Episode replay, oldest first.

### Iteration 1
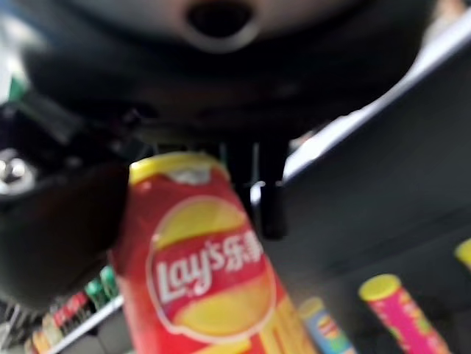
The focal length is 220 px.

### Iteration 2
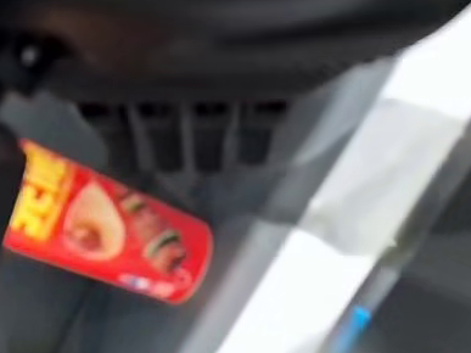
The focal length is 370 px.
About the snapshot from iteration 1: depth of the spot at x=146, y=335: 7.5 centimetres
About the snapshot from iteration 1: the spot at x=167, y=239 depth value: 8.3 centimetres
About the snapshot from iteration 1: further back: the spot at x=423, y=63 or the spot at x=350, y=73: The spot at x=423, y=63
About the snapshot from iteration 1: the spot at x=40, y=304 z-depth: 7.6 centimetres
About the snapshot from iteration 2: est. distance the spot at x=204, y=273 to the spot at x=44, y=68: 22.1 centimetres
